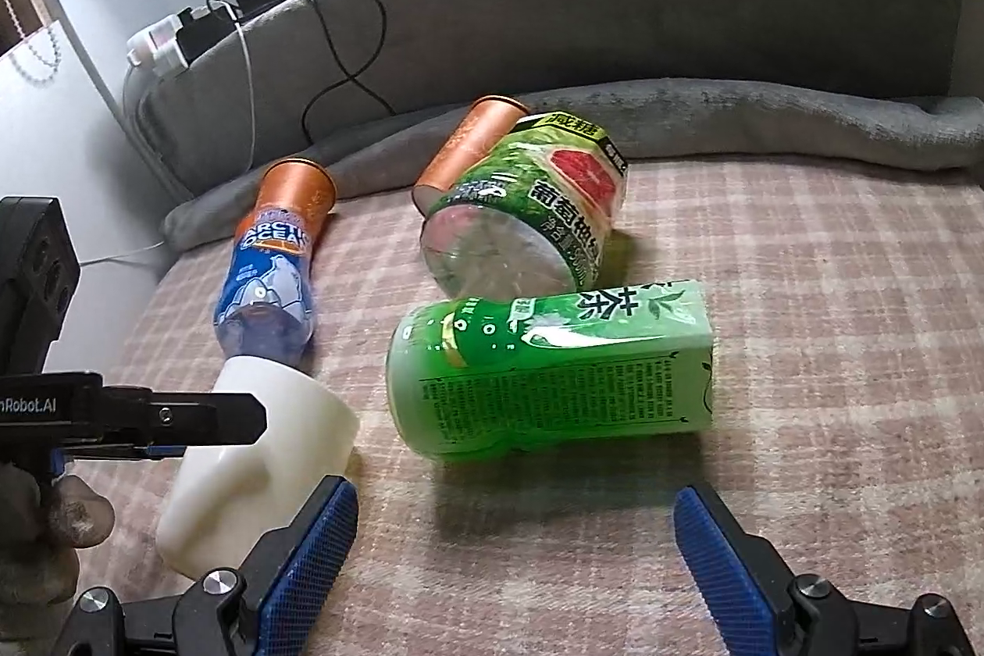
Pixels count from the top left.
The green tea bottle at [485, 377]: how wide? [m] 0.053
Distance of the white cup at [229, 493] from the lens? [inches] 6.1
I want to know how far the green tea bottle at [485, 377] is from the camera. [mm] 166
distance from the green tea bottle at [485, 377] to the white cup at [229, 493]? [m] 0.108
